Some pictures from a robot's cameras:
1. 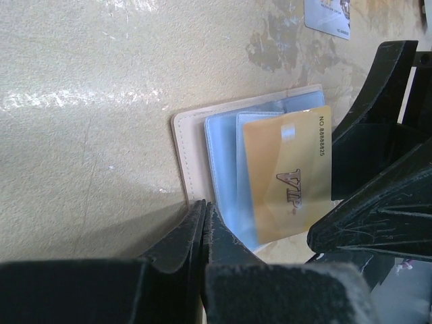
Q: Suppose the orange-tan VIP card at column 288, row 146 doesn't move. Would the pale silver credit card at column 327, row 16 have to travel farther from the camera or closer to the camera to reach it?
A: closer
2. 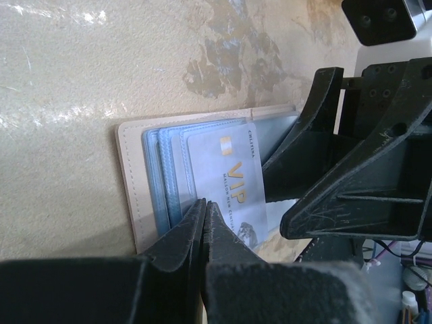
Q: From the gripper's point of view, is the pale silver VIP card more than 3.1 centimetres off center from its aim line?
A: no
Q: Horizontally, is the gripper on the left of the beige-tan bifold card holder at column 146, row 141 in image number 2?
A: no
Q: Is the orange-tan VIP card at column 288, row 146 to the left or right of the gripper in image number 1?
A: right
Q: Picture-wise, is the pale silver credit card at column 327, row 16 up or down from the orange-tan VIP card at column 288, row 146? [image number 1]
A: up
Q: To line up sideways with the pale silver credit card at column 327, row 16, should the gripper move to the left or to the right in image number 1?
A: right
